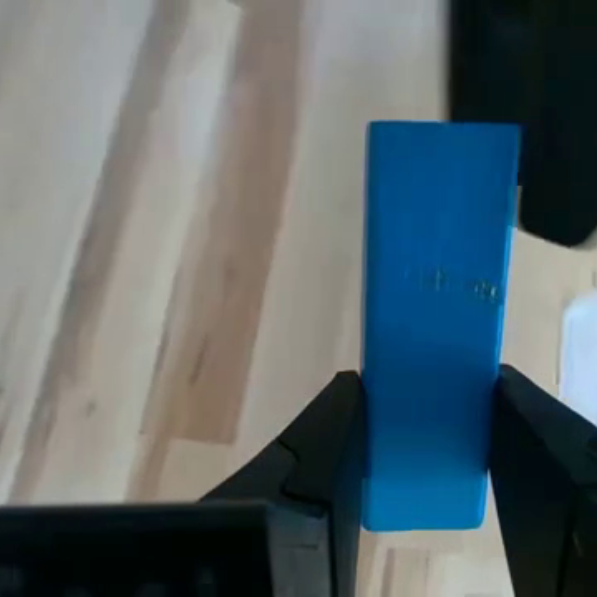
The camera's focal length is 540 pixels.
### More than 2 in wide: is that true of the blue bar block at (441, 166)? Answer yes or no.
No.

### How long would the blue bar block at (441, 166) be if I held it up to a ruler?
3 in.

